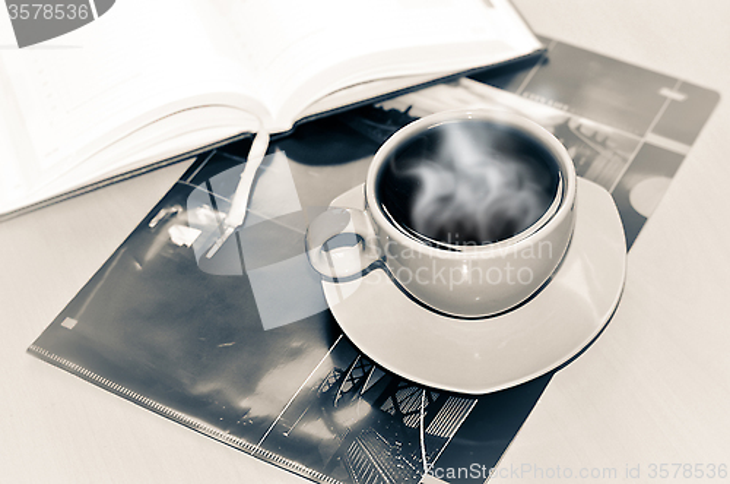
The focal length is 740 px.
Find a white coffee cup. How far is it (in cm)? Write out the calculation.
Pixel: (444, 259)
Opposite edges: (310, 259), (573, 203)
Apparent span = √((573 - 310)² + (259 - 203)²) = 269 px
Actual span ≈ 12.2 cm
Distance = focal length × actual span / apparent span = 740 × 12.2 / 269 = 33.6 cm
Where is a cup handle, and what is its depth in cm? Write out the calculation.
Pixel: (342, 255)
Opposite edges: (307, 231), (378, 255)
Apparent span = √((378 - 307)² + (255 - 231)²) = 75 px
Actual span ≈ 3.6 cm
Distance = focal length × actual span / apparent span = 740 × 3.6 / 75 = 35.5 cm
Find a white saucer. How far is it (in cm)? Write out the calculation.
Pixel: (492, 337)
Opposite edges: (358, 345), (624, 278)
Apparent span = √((624 - 358)² + (345 - 278)²) = 274 px
Actual span ≈ 13.1 cm
Distance = focal length × actual span / apparent span = 740 × 13.1 / 274 = 35.4 cm
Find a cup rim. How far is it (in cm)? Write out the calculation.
Pixel: (485, 249)
Opposite edges: (365, 192), (575, 179)
Apparent span = √((575 - 365)² + (192 - 179)²) = 210 px
Actual span ≈ 9.3 cm
Distance = focal length × actual span / apparent span = 740 × 9.3 / 210 = 32.8 cm
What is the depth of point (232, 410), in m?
0.366
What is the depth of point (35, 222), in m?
0.461
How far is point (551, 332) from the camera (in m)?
0.347
